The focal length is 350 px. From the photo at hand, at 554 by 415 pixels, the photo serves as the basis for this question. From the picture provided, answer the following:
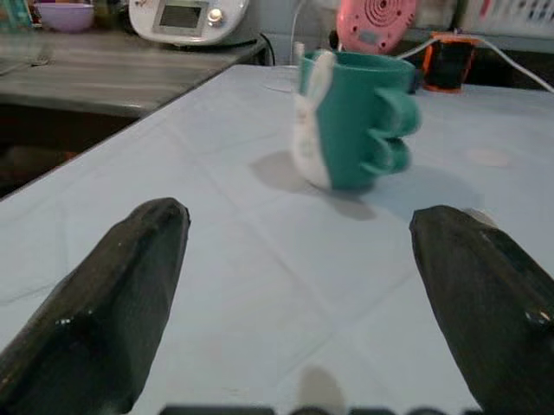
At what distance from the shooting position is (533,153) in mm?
369

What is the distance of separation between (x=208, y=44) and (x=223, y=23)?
0.179 feet

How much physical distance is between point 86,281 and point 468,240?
77 millimetres

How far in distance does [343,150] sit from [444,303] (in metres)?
0.169

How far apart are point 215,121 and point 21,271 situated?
26.8cm

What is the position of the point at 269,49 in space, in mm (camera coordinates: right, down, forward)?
(-15, -437, 1011)

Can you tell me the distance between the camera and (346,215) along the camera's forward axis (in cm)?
24.6

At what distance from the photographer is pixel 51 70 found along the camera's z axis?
591 mm

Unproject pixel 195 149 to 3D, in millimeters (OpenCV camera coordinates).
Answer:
(-76, -50, 337)

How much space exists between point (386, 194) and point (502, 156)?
176mm

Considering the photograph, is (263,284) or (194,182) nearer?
(263,284)

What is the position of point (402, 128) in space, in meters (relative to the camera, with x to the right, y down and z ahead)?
(0.078, -0.044, 0.212)

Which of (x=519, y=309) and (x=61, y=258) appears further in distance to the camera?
(x=61, y=258)

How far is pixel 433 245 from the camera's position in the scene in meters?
0.090

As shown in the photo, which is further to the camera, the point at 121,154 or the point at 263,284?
the point at 121,154

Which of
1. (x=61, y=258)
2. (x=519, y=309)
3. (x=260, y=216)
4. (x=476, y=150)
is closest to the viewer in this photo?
(x=519, y=309)

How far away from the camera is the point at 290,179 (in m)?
0.290

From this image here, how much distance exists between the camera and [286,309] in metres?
0.171

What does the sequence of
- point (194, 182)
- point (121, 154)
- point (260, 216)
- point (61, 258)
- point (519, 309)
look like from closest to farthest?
point (519, 309) < point (61, 258) < point (260, 216) < point (194, 182) < point (121, 154)

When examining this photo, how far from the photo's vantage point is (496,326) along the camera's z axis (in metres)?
0.066

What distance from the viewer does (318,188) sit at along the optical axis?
279mm

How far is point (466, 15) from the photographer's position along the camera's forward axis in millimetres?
615

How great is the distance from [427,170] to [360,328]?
20.3cm
